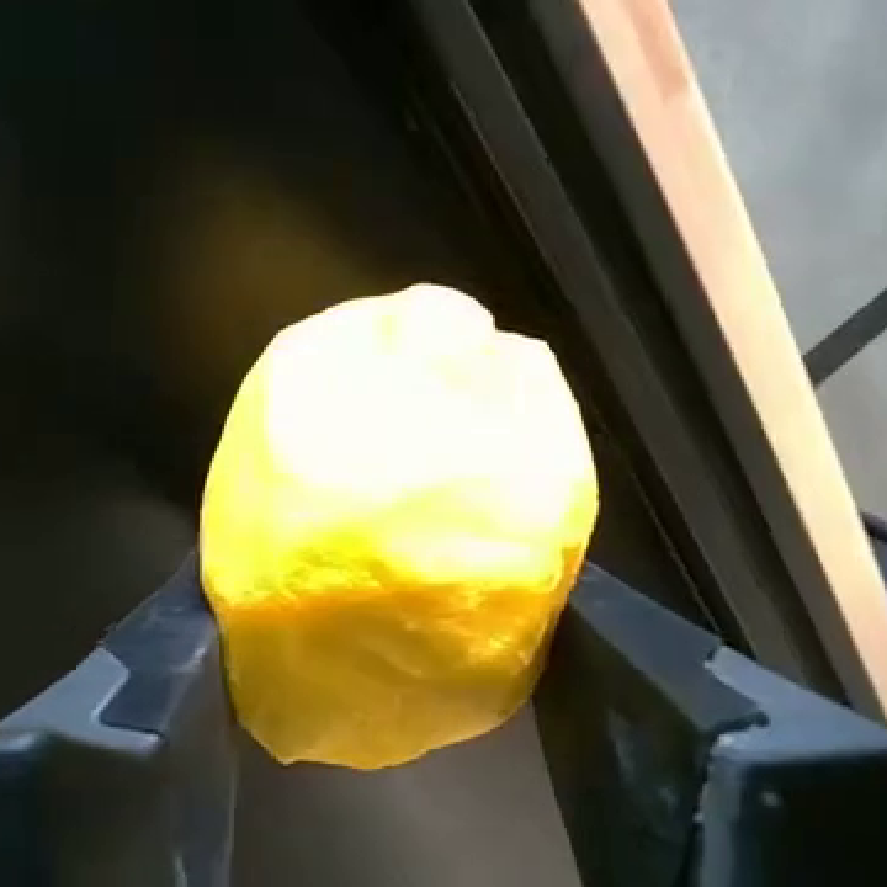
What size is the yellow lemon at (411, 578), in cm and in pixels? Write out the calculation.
Real size ≈ 5.0 cm
Opposite edges: (343, 305), (452, 742)
Apparent size = sqrt((452 - 343)^2 + (742 - 305)^2) = 450 px
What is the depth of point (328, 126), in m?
0.12
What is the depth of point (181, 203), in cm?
11.9
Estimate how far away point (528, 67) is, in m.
0.12
